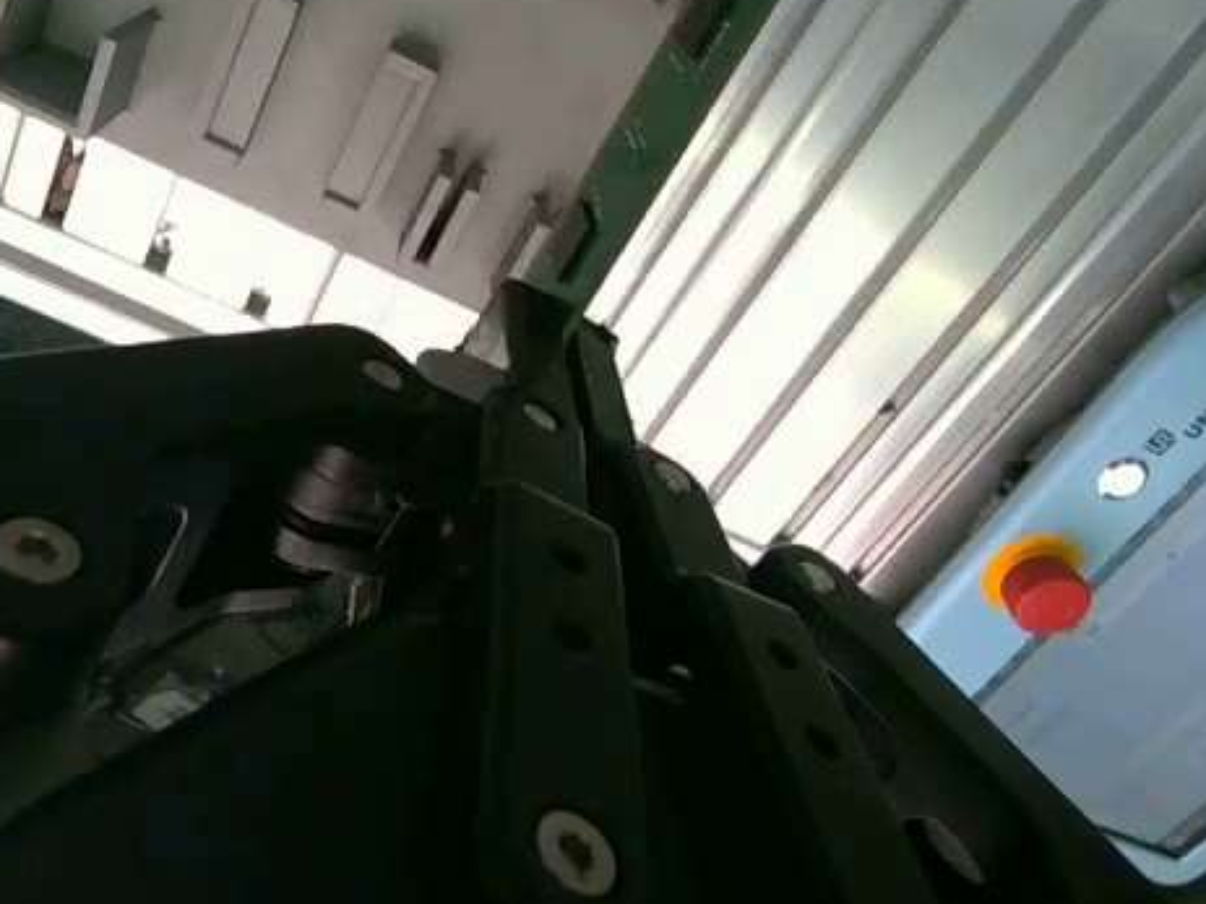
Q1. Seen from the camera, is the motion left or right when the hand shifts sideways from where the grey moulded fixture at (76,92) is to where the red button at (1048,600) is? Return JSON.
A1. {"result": "right"}

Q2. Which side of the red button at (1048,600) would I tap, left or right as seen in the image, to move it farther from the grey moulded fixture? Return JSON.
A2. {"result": "left"}

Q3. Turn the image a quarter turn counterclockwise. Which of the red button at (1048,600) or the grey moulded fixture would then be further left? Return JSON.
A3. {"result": "the grey moulded fixture"}

